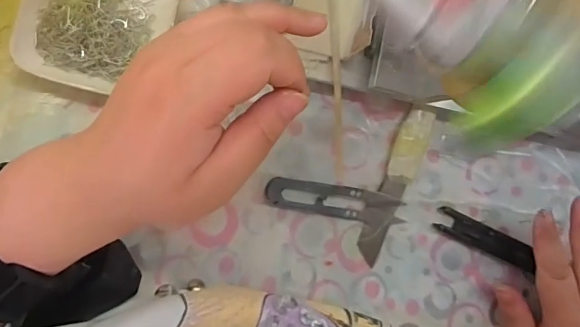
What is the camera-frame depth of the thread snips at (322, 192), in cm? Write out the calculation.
Edges: (264, 189), (395, 211)
Real span across the line of sight ≈ 9.4 cm
Apparent span = √((395 − 264)² + (211 − 189)²) = 133 px
Focal length ≈ 460 px
Depth = focal length × real span / apparent span = 460 × 9.4 / 133 = 32.5 cm
